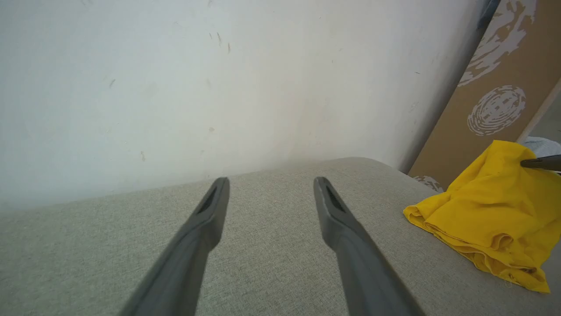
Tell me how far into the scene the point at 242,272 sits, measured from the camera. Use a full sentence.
The estimated depth of the point at 242,272 from the camera is 20.4 centimetres.
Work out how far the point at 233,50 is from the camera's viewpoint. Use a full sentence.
The camera is separated from the point at 233,50 by 39.3 centimetres.
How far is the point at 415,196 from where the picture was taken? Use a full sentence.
The z-distance from the camera to the point at 415,196 is 41.6 centimetres.
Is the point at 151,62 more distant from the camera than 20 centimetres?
yes
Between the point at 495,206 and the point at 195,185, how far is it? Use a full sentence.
In the real scene, the point at 195,185 and the point at 495,206 are separated by 44.6 centimetres, point to point.
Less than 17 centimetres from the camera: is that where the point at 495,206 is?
no
